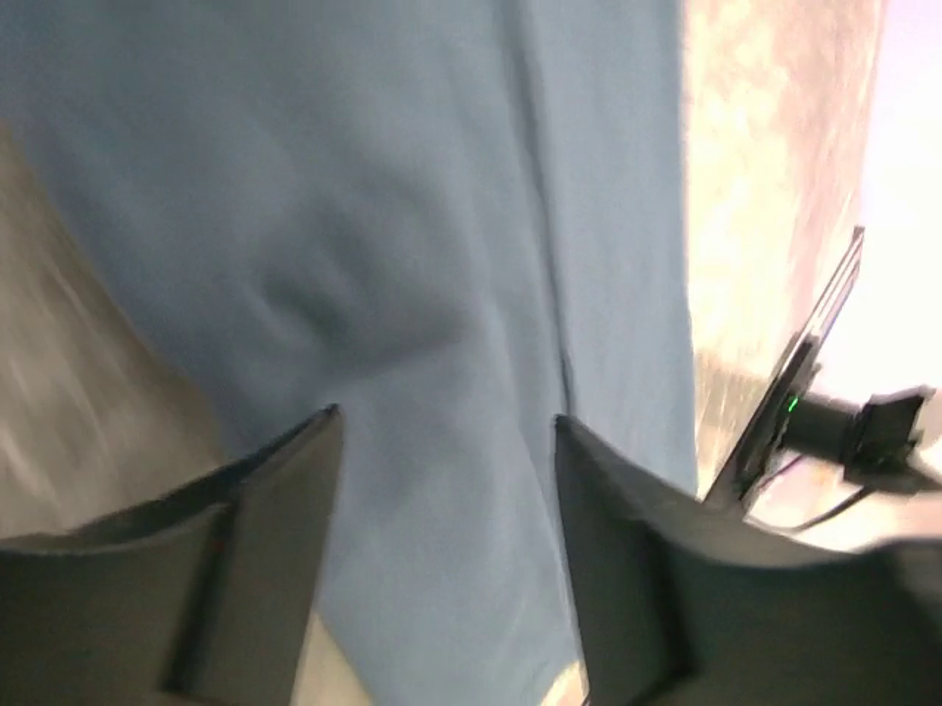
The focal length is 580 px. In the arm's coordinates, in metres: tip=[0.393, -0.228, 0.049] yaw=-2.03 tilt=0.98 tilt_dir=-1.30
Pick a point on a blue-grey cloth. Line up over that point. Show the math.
Blue-grey cloth: at (401, 212)
Spot straight below the gripper: (358, 390)
Gap right in the picture ≈ 0.016 m
Gap up in the picture ≈ 0.051 m
Picture right, in the arm's axes = (cos(yaw), sin(yaw)) = (cos(-2.03), sin(-2.03)) = (-0.443, -0.896)
Picture up, in the arm's axes = (-sin(yaw), cos(yaw)) = (0.896, -0.443)
Move = gap right · picture right + gap up · picture up = 0.016 · (-0.443, -0.896) + 0.051 · (0.896, -0.443) = (0.039, -0.037) m
Target = tip + move = (0.393, -0.228) + (0.039, -0.037) = (0.432, -0.265) m
Length of the move = √(0.039² + (-0.037)²) = 0.054 m
Lined up to begin with (within 0.02 m)? 0.054 ≥ 0.02, so no
